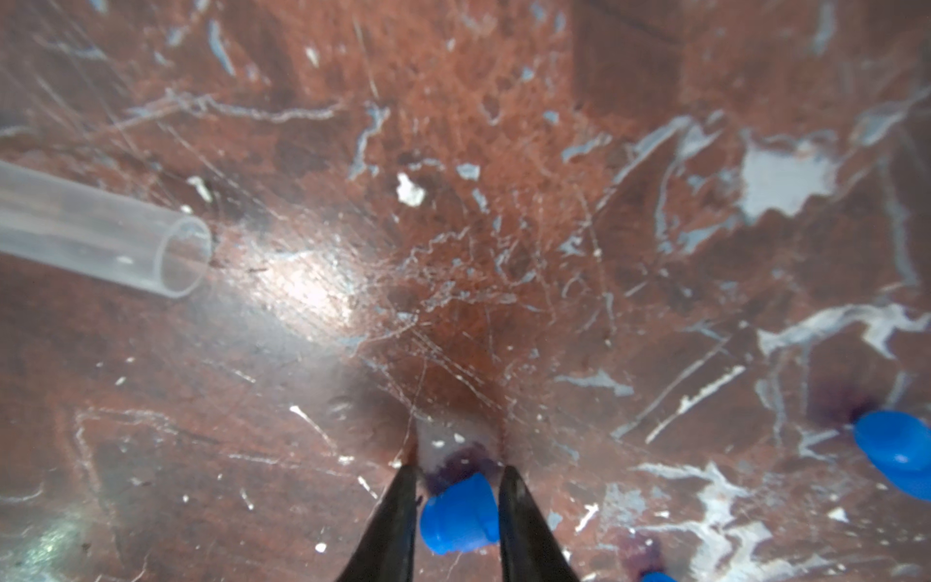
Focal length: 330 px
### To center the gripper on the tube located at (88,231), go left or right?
Easy: left.

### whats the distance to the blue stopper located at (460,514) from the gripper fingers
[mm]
8 mm from the fingertips.

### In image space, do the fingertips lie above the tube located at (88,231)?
No.

